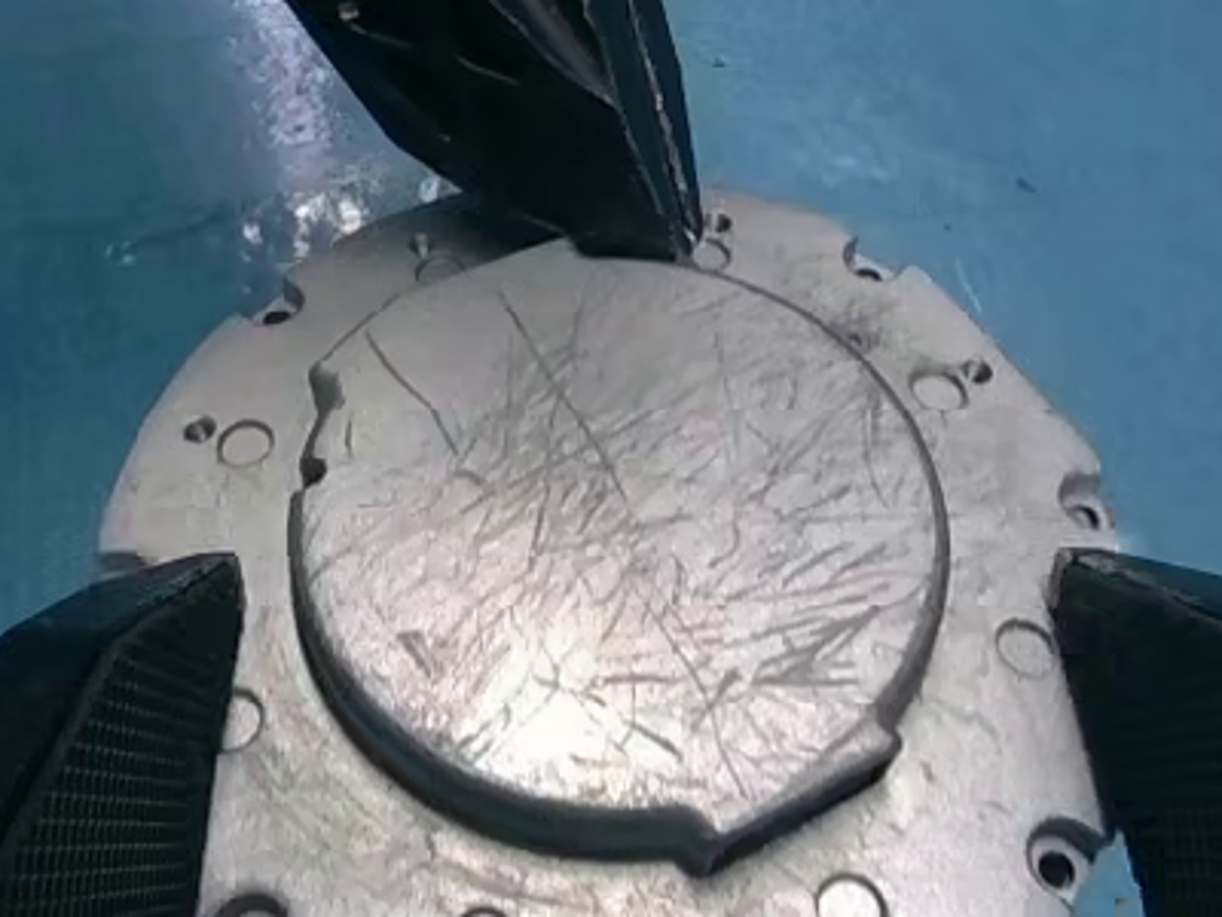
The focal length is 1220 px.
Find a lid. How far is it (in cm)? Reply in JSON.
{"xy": [621, 527], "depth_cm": 10.1}
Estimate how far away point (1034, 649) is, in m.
0.099
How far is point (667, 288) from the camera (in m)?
0.116
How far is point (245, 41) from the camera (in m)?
0.206
